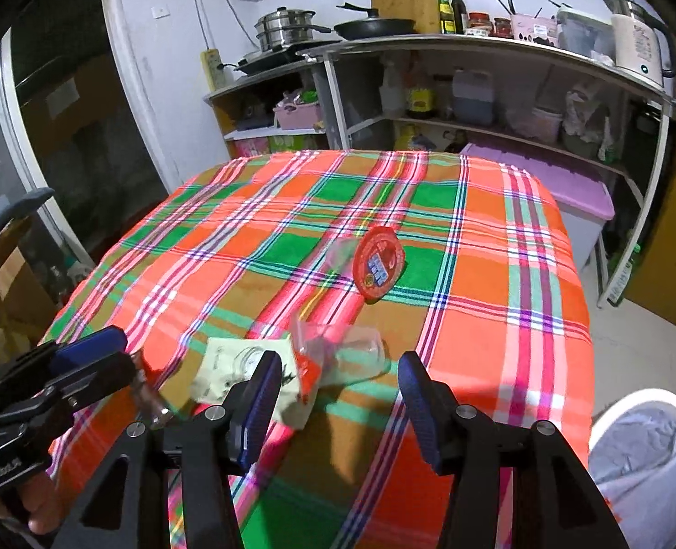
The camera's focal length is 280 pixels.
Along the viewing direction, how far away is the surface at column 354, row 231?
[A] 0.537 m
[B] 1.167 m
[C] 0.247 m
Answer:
[C]
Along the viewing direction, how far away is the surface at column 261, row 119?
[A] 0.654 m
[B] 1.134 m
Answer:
[B]
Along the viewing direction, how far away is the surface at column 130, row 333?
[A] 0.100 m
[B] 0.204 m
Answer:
[B]
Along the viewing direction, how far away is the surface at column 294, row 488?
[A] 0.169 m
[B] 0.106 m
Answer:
[B]
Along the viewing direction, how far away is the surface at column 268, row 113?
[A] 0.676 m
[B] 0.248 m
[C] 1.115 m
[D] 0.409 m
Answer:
[C]
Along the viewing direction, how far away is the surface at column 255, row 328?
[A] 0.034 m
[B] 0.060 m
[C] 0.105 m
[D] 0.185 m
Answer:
[D]
